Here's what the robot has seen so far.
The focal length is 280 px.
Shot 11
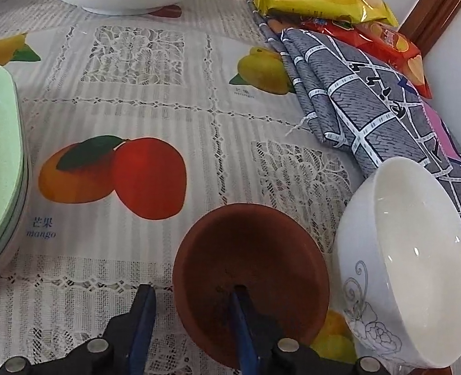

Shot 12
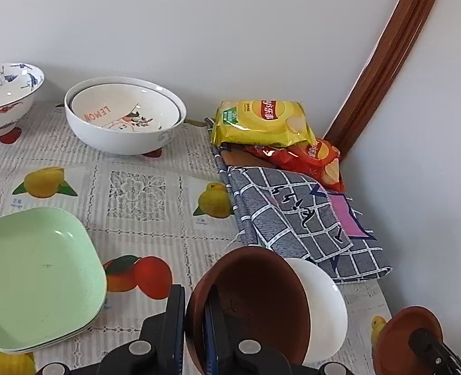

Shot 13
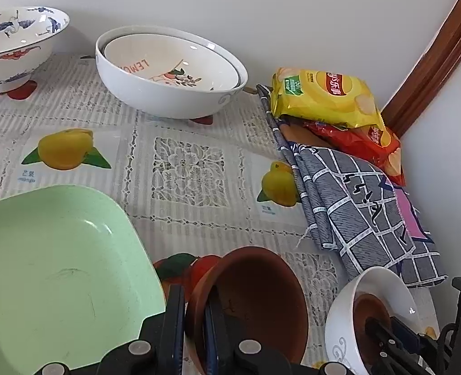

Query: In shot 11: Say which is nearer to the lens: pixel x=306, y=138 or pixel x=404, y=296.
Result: The closer one is pixel x=404, y=296.
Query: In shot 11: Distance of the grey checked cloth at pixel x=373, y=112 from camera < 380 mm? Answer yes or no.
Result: yes
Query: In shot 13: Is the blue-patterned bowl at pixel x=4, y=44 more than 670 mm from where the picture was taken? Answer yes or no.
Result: no
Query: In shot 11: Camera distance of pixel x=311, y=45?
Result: Approximately 217 mm.
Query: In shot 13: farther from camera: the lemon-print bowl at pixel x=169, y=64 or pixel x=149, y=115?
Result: The lemon-print bowl at pixel x=169, y=64 is deeper.
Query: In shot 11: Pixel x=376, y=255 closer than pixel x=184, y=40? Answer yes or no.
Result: yes
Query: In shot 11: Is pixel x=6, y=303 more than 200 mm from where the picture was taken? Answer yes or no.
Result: no
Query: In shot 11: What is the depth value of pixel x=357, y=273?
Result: Maybe 113 mm.
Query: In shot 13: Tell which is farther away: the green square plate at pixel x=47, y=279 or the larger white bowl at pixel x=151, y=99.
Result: The larger white bowl is the more distant one.
